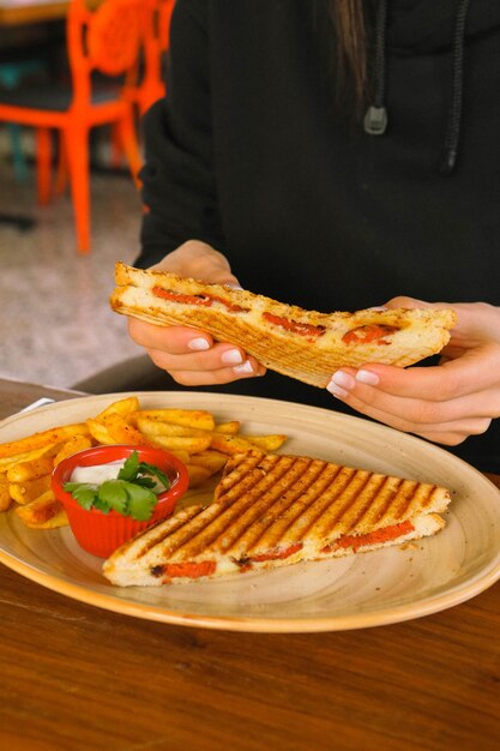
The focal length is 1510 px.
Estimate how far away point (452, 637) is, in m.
0.682
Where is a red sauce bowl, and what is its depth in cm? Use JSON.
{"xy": [114, 522], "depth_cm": 71.1}
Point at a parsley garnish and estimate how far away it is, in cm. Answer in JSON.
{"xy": [124, 491], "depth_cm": 71.0}
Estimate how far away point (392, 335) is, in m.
0.754
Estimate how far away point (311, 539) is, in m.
0.716
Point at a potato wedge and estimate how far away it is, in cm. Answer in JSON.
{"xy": [180, 418], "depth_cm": 82.7}
